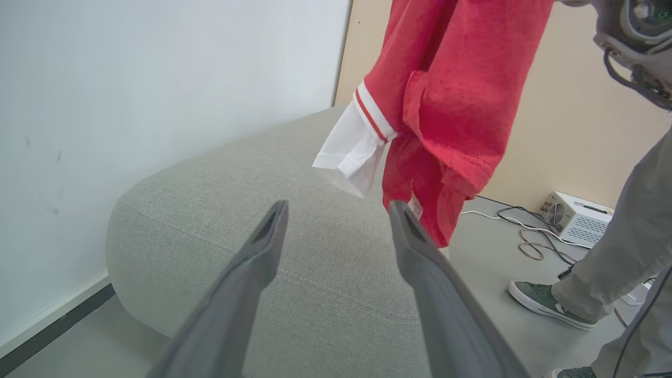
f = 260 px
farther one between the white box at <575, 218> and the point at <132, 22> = The white box at <575, 218>.
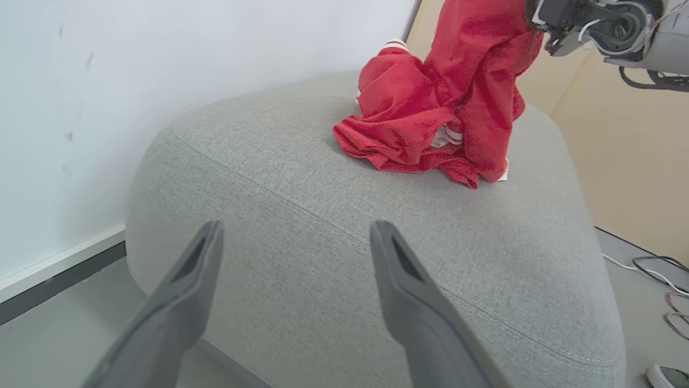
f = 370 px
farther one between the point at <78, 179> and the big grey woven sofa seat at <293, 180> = The point at <78, 179>.
